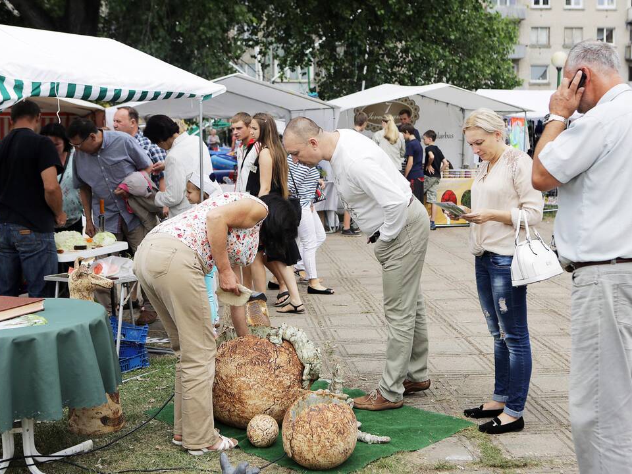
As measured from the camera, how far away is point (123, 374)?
5.30 metres

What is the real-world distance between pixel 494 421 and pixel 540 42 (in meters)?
52.9

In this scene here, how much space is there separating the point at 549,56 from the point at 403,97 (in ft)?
133

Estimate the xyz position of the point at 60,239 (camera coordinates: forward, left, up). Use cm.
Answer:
(579, 203, -2)

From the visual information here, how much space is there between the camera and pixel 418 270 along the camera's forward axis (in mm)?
4359

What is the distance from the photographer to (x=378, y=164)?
4175 millimetres

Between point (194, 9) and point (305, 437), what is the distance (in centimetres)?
1600

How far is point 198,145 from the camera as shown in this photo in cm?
660

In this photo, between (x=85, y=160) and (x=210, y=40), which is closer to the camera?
(x=85, y=160)

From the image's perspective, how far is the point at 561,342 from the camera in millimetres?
6049

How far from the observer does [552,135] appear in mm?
2813

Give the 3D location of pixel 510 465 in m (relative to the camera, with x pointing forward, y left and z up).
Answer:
(3.72, -1.00, -1.18)

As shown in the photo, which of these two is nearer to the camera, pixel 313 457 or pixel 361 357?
pixel 313 457

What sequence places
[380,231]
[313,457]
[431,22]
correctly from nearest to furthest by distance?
[313,457] → [380,231] → [431,22]

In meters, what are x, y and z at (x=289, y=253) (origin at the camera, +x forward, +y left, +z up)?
(7.05, 0.26, -0.16)

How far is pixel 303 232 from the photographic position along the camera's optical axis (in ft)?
25.5

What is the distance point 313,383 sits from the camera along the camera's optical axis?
473 cm

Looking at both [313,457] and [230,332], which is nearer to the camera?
[313,457]

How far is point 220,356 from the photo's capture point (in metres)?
4.24

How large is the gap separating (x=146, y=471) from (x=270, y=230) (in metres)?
3.50

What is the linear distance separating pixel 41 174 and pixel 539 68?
2046 inches

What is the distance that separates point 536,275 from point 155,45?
1562 centimetres

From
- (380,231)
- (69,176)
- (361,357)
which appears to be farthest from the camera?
(69,176)
